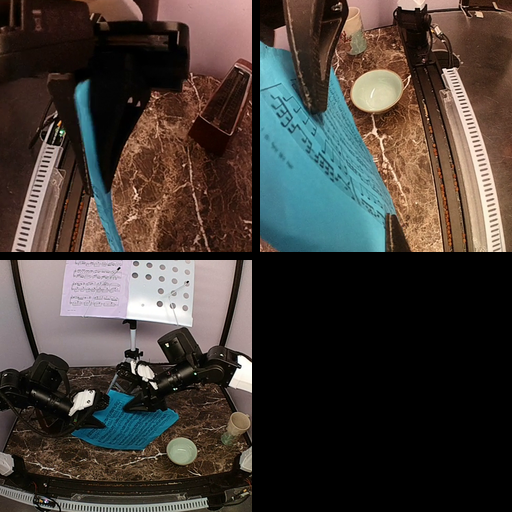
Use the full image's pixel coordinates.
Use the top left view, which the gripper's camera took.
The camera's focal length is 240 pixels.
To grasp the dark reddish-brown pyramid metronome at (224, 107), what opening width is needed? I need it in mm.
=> 72
